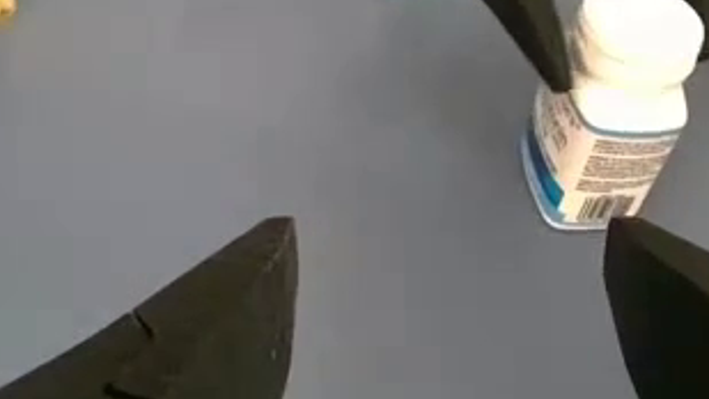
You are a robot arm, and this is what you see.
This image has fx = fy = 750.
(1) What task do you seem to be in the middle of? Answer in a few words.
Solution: Handling a small bottle
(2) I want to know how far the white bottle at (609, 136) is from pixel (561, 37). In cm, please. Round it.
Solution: Around 4 cm, point to point.
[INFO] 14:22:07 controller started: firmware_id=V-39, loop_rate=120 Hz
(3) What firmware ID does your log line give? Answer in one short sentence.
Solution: The firmware ID is V-39.
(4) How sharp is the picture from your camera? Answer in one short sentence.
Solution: The picture is rather soft and blurry, so the small print can't be read clearly.
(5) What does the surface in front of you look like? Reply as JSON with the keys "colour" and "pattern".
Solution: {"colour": "grey", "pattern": "plain"}
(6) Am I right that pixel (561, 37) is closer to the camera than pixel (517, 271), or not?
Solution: yes
